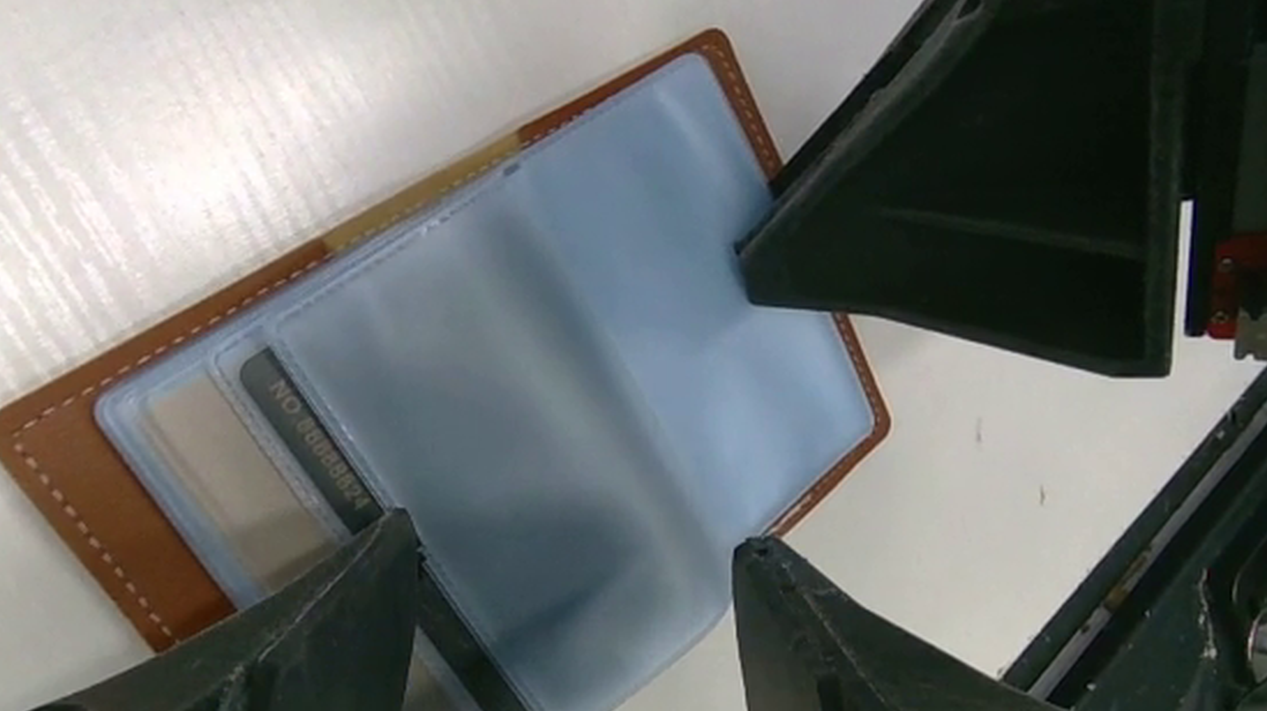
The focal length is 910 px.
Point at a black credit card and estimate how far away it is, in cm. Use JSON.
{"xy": [264, 377], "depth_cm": 14.2}
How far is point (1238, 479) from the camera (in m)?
0.329
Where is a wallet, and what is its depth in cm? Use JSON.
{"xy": [520, 354], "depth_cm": 16.1}
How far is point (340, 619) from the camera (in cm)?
10.6
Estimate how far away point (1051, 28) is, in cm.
11.7
